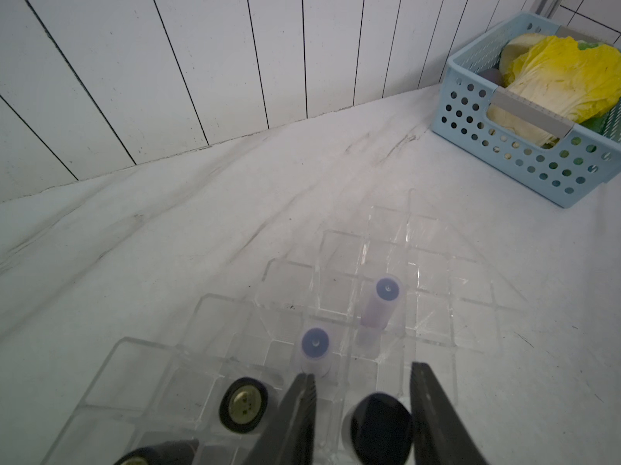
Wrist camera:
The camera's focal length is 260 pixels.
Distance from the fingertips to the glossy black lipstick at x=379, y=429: 2.0 cm.
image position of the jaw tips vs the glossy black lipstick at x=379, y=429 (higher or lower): Higher.
